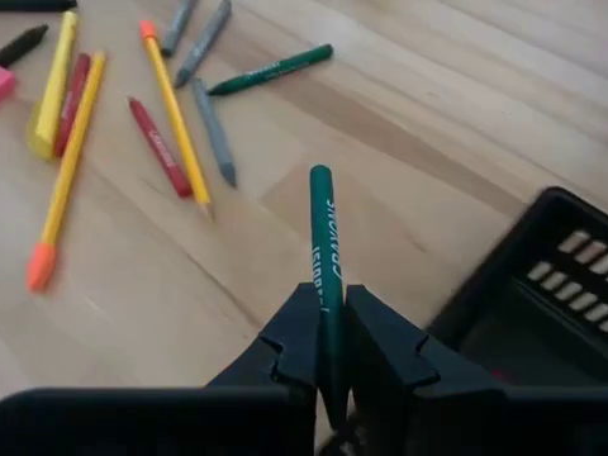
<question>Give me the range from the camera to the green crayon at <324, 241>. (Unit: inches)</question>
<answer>Somewhere near 4.7 inches.</answer>
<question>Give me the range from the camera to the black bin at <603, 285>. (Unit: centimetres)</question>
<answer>About 16.5 centimetres from the camera.</answer>
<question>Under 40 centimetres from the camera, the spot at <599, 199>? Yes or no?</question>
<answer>yes</answer>
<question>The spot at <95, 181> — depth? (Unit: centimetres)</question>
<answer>About 23.9 centimetres from the camera.</answer>
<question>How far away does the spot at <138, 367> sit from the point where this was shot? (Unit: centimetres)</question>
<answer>Around 18.8 centimetres.</answer>
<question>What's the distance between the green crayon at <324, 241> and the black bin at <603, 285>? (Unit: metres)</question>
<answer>approx 0.124 metres</answer>
